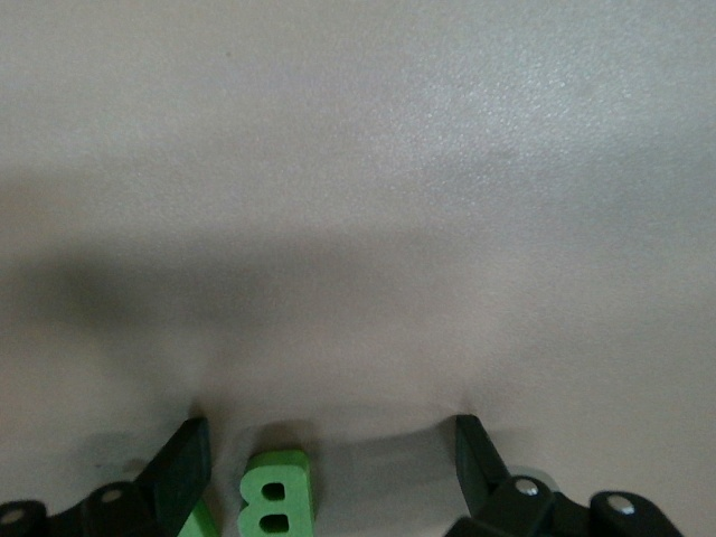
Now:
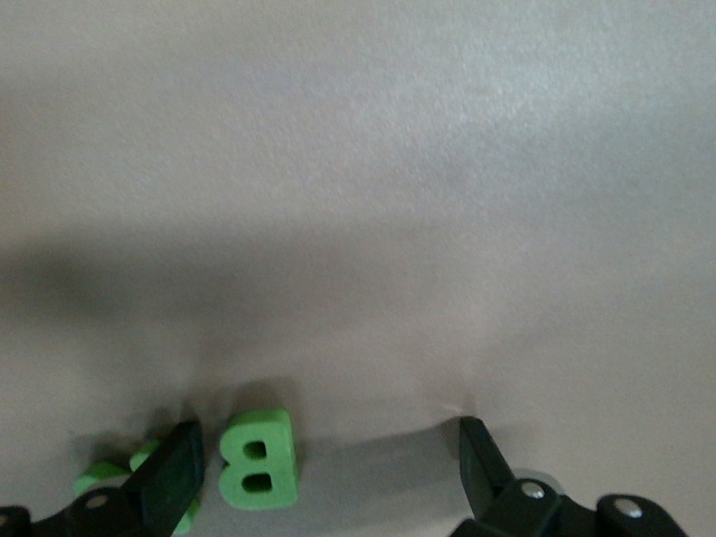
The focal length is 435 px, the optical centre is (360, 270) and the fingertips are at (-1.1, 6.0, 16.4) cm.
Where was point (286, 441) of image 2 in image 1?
[304, 483]
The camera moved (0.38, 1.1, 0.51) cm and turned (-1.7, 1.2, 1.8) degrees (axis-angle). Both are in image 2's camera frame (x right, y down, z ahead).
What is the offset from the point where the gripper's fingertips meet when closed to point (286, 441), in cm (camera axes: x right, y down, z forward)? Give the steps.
In image 1: (304, 483)
Lens distortion: small
With the camera's turn undone = (304, 483) rotated by (1.7, -1.2, -1.8) degrees = (302, 470)
Disparity in y = 470 - 441 = 29 px
Pixels from centre = 470 - 270 = 200 px
Depth = (focal length * move down - pixels from centre * move ahead) / disparity = (435 * 1.1 - 200 * 0.51) / 29 = (478.5 - 102) / 29 = 376.5 / 29 = 13.0 cm
Right of the camera = (x - centre x) * depth / focal length = (286 - 360) * 13.0 / 435 = -2.2 cm
Down from the camera = (y - centre y) * depth / focal length = (441 - 270) * 13.0 / 435 = 5.1 cm
From the fingertips = (right, down, depth) - fingertips = (-2.2, 5.1, 13.0) - (-1.1, 6.0, 16.4) = (-1.1, -0.9, -3.4) cm
Between the fingers? maybe
